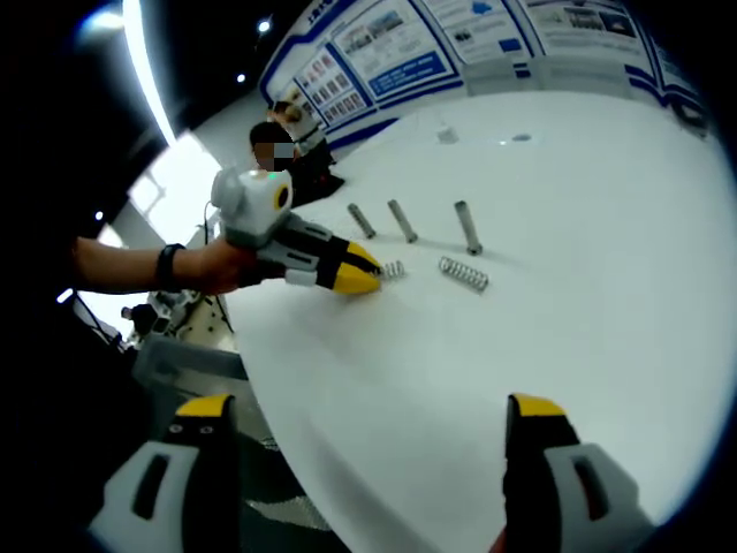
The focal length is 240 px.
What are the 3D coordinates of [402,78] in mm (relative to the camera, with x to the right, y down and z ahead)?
(302, -2098, 1773)

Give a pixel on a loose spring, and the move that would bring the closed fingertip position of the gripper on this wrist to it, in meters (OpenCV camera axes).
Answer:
(463,273), offset (0.078, -0.072, 0.083)

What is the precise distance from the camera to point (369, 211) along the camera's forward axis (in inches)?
15.88

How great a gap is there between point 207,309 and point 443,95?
157.83 inches

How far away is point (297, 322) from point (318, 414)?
0.447ft

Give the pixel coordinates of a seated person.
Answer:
(289,156)

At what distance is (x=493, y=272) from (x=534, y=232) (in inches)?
2.67

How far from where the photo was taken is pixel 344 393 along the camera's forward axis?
197 mm

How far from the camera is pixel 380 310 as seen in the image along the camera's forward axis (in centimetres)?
24.1

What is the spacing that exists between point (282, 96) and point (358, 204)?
430.5cm

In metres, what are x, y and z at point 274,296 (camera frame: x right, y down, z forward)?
(-0.164, 0.019, 0.381)

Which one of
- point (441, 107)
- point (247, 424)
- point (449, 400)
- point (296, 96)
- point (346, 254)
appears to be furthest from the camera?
point (296, 96)

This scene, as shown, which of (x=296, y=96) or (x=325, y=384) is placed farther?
(x=296, y=96)

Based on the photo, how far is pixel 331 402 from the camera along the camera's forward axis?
0.644ft

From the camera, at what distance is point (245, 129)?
3325 millimetres

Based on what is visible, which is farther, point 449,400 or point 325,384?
point 325,384

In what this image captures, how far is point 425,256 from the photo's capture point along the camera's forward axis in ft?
0.847

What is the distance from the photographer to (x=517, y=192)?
0.246 m

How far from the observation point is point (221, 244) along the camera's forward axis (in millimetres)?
217
